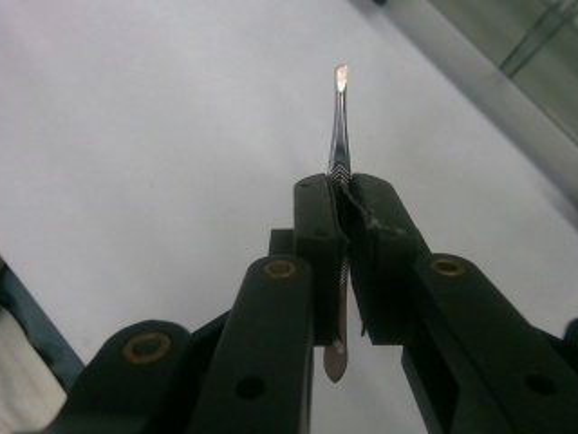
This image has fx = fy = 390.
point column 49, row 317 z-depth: 16.4 centimetres.
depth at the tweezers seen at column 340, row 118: 11.2 centimetres.
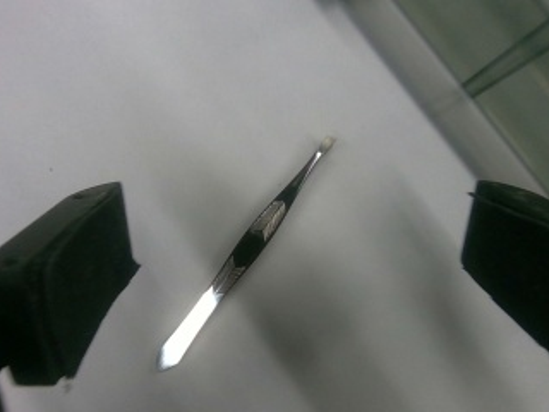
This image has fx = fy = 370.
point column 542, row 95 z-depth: 11.6 centimetres.
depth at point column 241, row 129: 11.8 centimetres.
